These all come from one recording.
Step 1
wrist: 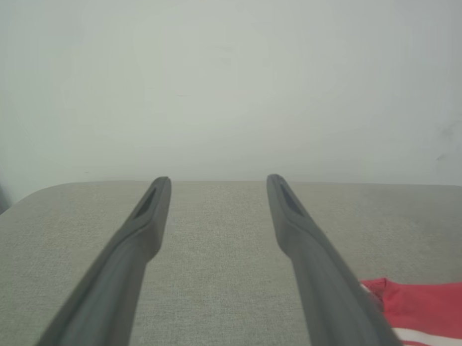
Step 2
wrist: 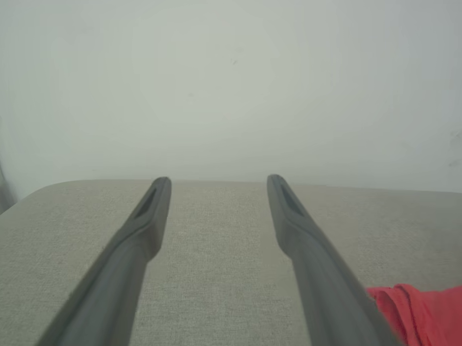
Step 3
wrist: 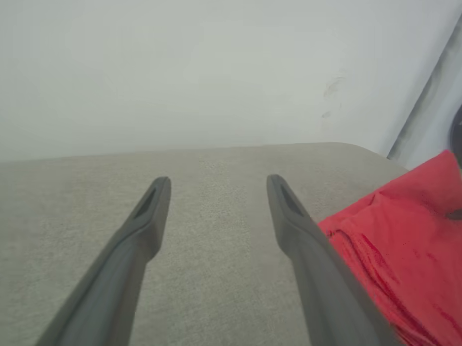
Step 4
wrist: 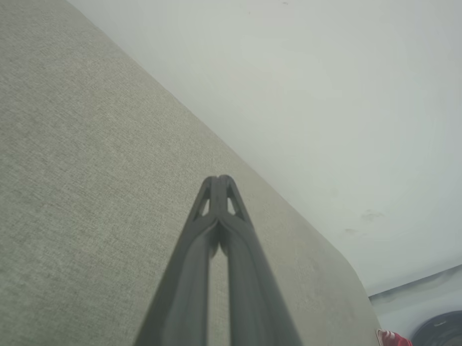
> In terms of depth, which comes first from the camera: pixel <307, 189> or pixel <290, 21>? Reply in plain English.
In the comparison between pixel <307, 189> and pixel <290, 21>, the closer to the camera is pixel <290, 21>.
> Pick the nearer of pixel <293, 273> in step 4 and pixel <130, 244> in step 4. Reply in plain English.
Comparing pixel <293, 273> in step 4 and pixel <130, 244> in step 4, the smaller distance from the camera belongs to pixel <130, 244> in step 4.
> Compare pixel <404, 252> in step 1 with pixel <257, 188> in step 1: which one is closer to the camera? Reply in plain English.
Of pixel <404, 252> in step 1 and pixel <257, 188> in step 1, the shallower in depth is pixel <404, 252> in step 1.
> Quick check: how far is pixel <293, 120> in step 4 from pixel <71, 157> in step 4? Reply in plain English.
The 3D distance between pixel <293, 120> in step 4 and pixel <71, 157> in step 4 comes to 54.6 centimeters.
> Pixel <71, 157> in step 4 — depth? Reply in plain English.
Pixel <71, 157> in step 4 sits 19.7 centimeters from the camera.
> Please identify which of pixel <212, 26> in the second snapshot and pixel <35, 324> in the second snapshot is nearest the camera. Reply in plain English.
Comparing how far pixel <212, 26> in the second snapshot and pixel <35, 324> in the second snapshot are from the camera, the nearer is pixel <35, 324> in the second snapshot.
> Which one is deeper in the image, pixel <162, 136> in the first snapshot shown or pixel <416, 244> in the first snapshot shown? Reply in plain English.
For pixel <416, 244> in the first snapshot shown versus pixel <162, 136> in the first snapshot shown, the deeper object is pixel <162, 136> in the first snapshot shown.
